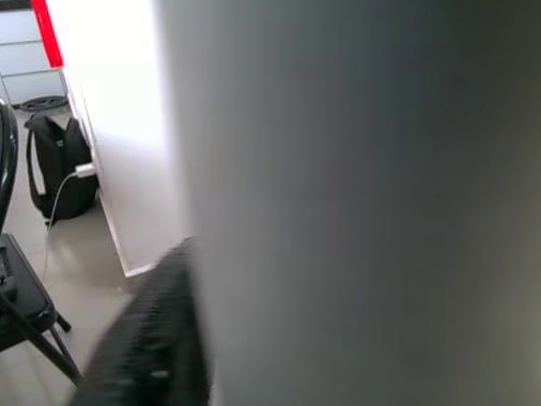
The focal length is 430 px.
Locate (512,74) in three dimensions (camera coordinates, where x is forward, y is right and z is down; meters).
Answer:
(0.044, 0.025, -0.013)

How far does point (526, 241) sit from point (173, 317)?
0.172 ft

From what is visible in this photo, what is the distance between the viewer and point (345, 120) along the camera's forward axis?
0.169 feet

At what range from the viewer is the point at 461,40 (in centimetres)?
4.5

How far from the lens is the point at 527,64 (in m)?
0.043

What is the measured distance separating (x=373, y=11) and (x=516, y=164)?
0.023 m

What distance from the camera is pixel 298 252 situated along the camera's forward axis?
0.064 m

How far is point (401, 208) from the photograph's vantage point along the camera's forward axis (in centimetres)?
5.4

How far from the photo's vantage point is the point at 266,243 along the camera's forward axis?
66mm

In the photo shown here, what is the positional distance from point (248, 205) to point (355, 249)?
0.055ft

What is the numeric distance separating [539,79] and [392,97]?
0.048ft

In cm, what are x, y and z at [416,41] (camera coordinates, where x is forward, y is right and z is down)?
(4.7, 1.6, -1.8)

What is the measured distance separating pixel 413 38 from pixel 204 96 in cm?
2.8

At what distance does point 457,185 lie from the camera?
0.165 ft

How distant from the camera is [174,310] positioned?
0.072m

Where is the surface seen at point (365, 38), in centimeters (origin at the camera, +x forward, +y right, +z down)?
(4.8, 1.1, -1.9)

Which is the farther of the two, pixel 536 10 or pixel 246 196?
pixel 246 196

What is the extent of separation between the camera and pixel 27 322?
0.760 metres

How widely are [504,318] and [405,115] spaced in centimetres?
3.0
